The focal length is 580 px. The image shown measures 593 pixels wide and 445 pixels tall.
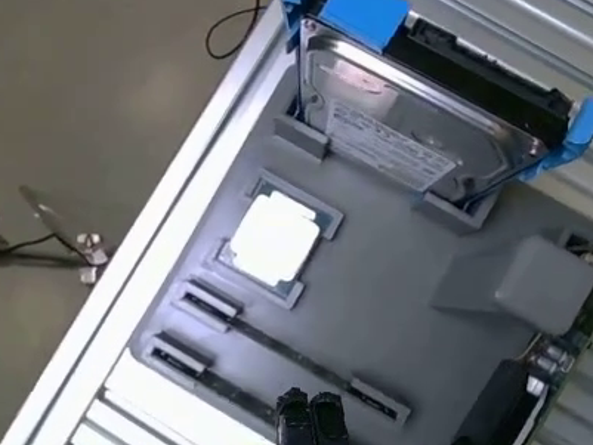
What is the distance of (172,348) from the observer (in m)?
0.319

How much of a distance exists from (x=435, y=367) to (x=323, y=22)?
0.694 ft

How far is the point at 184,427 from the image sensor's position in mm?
341

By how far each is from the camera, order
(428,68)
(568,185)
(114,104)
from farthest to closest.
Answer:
1. (114,104)
2. (568,185)
3. (428,68)

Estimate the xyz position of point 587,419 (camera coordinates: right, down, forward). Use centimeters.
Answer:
(17.2, 11.6, 34.5)

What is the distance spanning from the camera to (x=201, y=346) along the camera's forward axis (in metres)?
0.339

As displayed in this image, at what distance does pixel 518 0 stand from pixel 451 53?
20.3 cm

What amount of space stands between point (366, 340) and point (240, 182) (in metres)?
0.120

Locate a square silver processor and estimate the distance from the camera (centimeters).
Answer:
(272, 237), 33.4 centimeters

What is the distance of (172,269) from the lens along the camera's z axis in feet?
1.147

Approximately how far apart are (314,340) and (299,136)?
118mm

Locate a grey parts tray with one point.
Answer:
(413,280)

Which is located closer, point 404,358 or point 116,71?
point 404,358

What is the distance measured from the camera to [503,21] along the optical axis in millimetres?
374

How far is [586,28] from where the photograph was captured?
0.373m

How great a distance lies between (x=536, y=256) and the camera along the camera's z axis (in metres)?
0.210

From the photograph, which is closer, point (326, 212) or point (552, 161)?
point (552, 161)

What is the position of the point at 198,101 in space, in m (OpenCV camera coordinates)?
(-0.212, -0.262, 1.269)

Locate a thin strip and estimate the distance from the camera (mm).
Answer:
(289,351), 334 mm

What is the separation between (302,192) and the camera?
0.341m
